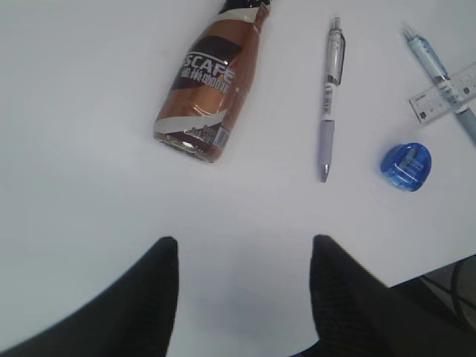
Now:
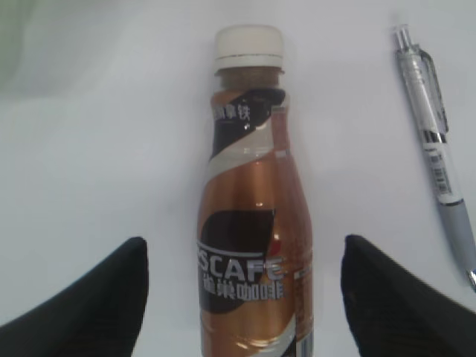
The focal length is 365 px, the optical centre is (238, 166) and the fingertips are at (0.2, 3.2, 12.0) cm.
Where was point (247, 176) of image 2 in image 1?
[236, 26]
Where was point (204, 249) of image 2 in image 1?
[191, 54]
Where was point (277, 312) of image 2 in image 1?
[219, 100]
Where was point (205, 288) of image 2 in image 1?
[181, 76]
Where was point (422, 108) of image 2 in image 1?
[331, 62]
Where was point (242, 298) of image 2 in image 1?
[204, 82]
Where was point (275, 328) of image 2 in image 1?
[213, 108]
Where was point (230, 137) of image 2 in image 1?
[236, 5]
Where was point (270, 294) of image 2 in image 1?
[220, 87]
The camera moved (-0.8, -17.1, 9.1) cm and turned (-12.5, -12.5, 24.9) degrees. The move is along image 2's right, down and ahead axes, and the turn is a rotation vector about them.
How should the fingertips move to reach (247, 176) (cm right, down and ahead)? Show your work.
Same point in image 1: (236, 26)
Lens distortion: small
Corrected for the turn = (236, 26) rotated by (12.5, 12.5, -24.9) degrees = (234, -76)
Disparity in y = -76 − 176 = -252 px
Pixels from centre = -76 − 166 = -242 px
Depth = (focal length × move down − pixels from centre × move ahead) ÷ disparity = (365 × (-17.1) − (-242) × 9.1) ÷ (-252) = (-6241.5 − (-2202.2)) ÷ (-252) = -4039.3 ÷ (-252) = 16.0 cm
Right of the camera = (x − centre x) × depth ÷ focal length = (247 − 238) × 16.0 ÷ 365 = 0.4 cm
Down from the camera = (y − centre y) × depth ÷ focal length = (176 − 166) × 16.0 ÷ 365 = 0.4 cm
Offset = (right, down, depth) − fingertips = (0.4, 0.4, 16.0) − (0.2, 3.2, 12.0) = (0.2, -2.8, 4.0) cm
Between the fingers? no
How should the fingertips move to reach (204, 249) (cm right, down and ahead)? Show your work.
Same point in image 1: (191, 54)
Lens distortion: small
Corrected for the turn = (191, 54) rotated by (12.5, 12.5, -24.9) degrees = (204, -19)
Disparity in y = -19 − 249 = -268 px
Pixels from centre = -19 − 166 = -185 px
Depth = (focal length × move down − pixels from centre × move ahead) ÷ disparity = (365 × (-17.1) − (-185) × 9.1) ÷ (-268) = (-6241.5 − (-1683.5)) ÷ (-268) = -4558 ÷ (-268) = 17.0 cm
Right of the camera = (x − centre x) × depth ÷ focal length = (204 − 238) × 17.0 ÷ 365 = -1.6 cm
Down from the camera = (y − centre y) × depth ÷ focal length = (249 − 166) × 17.0 ÷ 365 = 3.9 cm
Offset = (right, down, depth) − fingertips = (-1.6, 3.9, 17.0) − (0.2, 3.2, 12.0) = (-1.8, 0.7, 5.0) cm
Between the fingers? no
